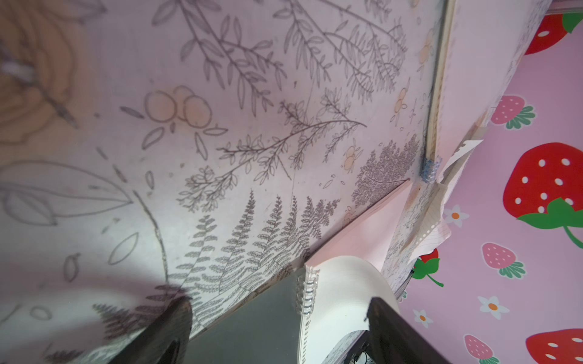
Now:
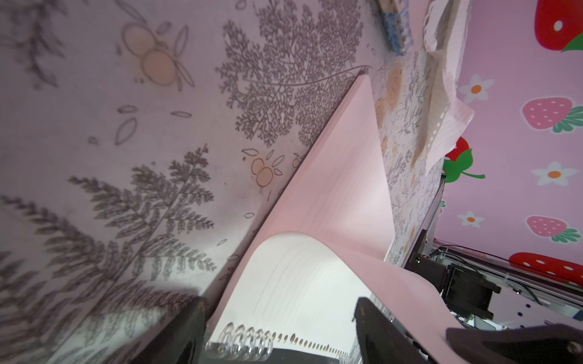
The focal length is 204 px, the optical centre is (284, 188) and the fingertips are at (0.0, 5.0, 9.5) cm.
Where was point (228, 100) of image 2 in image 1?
[356, 181]
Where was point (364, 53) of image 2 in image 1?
[408, 174]
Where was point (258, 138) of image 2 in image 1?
[354, 202]
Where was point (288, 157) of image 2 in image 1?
[355, 215]
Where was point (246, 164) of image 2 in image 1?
[344, 213]
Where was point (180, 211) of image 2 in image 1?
[317, 225]
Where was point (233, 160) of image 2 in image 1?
[342, 210]
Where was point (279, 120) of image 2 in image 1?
[365, 197]
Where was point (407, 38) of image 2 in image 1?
[433, 175]
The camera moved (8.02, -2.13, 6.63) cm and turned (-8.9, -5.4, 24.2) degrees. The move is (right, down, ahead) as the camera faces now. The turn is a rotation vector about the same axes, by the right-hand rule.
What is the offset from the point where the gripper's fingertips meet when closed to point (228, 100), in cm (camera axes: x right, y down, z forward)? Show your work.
In image 1: (356, 181)
Lens distortion: small
With the camera's turn undone = (356, 181) rotated by (8.9, 5.4, -24.2) degrees = (364, 114)
Parallax in x = 364 - 228 = 136 px
Pixels from centre = 364 - 284 = 80 px
Depth = (focal length * move right - pixels from centre * move ahead) / parallax = (204 * 8.02 - 80 * 6.63) / 136 = (1636.08 - 530.4) / 136 = 1105.68 / 136 = 8.1 cm
Right of the camera: about -2.2 cm
Down from the camera: about -3.3 cm
Offset = (right, down, depth) - fingertips = (-2.2, -3.3, 8.1) - (0.0, 5.0, 9.5) = (-2.2, -8.3, -1.4) cm
Would the fingertips close on that exact spot? no
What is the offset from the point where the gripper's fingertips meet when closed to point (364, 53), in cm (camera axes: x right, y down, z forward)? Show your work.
In image 1: (408, 174)
Lens distortion: small
With the camera's turn undone = (408, 174) rotated by (8.9, 5.4, -24.2) degrees = (416, 80)
Parallax in x = 416 - 364 = 52 px
Pixels from centre = 416 - 284 = 132 px
Depth = (focal length * move right - pixels from centre * move ahead) / parallax = (204 * 8.02 - 132 * 6.63) / 52 = (1636.08 - 875.16) / 52 = 760.92 / 52 = 14.6 cm
Right of the camera: about 5.8 cm
Down from the camera: about -9.0 cm
Offset = (right, down, depth) - fingertips = (5.8, -9.0, 14.6) - (0.0, 5.0, 9.5) = (5.8, -14.0, 5.1) cm
Would the fingertips close on that exact spot? no
